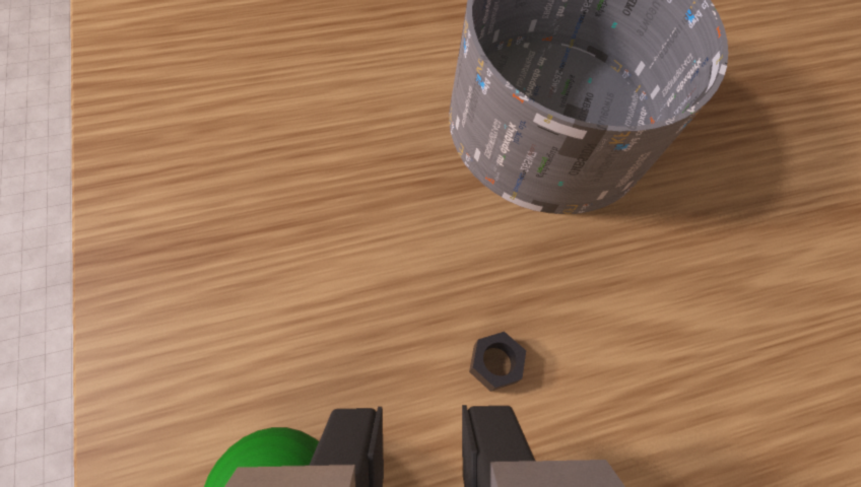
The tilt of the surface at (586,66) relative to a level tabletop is 0 deg.
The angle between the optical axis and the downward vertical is 24 deg.
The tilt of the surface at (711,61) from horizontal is 90 deg.
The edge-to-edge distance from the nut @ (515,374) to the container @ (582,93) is 0.062 metres.
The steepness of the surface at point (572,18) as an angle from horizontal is 90 deg.
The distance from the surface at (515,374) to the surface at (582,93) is 0.148 metres.
